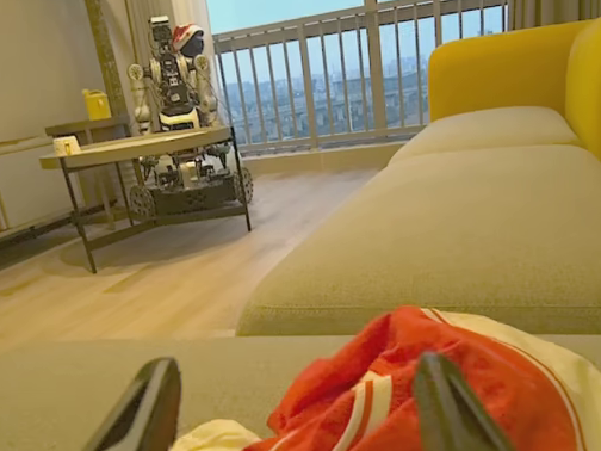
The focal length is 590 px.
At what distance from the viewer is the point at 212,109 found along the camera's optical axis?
3.361 metres

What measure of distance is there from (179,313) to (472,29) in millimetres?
2968

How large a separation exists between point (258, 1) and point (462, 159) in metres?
3.259

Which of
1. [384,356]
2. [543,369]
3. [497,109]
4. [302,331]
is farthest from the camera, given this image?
[497,109]

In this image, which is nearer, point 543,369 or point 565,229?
point 543,369

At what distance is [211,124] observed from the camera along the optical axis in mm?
3304

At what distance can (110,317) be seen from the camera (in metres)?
1.828

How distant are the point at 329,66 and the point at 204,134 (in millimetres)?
1994

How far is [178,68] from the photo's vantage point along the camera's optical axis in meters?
3.169

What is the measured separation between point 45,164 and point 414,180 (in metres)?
1.610

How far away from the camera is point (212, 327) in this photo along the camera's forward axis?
5.338 feet

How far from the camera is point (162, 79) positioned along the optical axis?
317.7 centimetres

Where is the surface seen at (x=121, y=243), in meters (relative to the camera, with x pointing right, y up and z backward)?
(-0.861, -0.091, -2.835)

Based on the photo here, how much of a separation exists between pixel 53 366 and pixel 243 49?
4161mm

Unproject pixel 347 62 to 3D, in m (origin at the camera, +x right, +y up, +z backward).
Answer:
(0.320, 1.088, -4.246)

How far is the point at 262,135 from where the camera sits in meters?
4.586

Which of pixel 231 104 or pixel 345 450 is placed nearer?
pixel 345 450

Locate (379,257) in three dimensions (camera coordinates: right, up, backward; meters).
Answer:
(0.108, -0.044, -0.806)

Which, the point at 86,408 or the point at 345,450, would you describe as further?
the point at 86,408

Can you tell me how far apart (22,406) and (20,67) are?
10.774 feet

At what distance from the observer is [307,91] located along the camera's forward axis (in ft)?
14.419

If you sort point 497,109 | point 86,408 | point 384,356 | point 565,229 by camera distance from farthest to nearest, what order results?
point 497,109 > point 565,229 > point 86,408 > point 384,356

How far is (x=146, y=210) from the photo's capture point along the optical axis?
10.487ft
